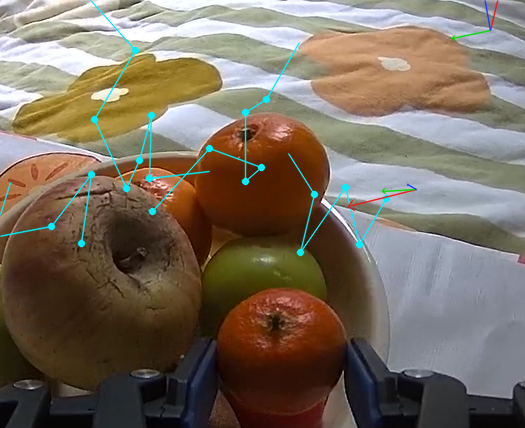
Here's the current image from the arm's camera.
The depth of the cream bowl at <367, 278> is 21.4 cm.
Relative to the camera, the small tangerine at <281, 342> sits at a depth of 12.6 cm.
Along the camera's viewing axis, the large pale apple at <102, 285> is 15.1 cm out.
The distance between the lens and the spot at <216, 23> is 87.7 cm.
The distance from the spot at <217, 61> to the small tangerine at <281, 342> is 69.8 cm.
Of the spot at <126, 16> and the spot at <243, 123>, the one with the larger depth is the spot at <126, 16>.
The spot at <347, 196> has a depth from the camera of 56.8 cm.
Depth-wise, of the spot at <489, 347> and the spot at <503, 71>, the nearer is the spot at <489, 347>.
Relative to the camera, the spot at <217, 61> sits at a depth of 77.1 cm.
